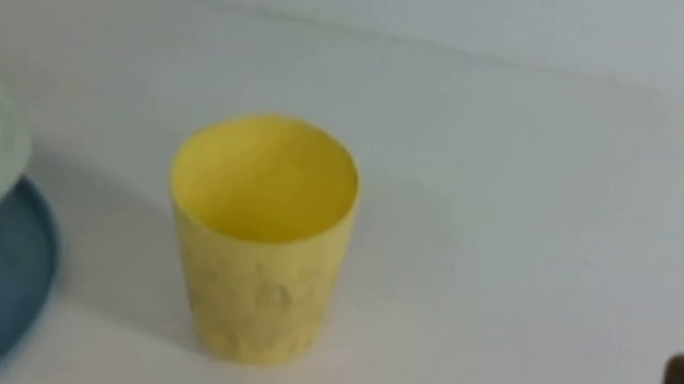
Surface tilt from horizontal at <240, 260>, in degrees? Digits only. 87
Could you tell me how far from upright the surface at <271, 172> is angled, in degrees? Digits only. 15
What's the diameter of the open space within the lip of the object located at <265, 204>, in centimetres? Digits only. 7.2
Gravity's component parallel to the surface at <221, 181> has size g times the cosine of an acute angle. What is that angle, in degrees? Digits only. 14
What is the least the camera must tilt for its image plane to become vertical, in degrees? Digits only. 43
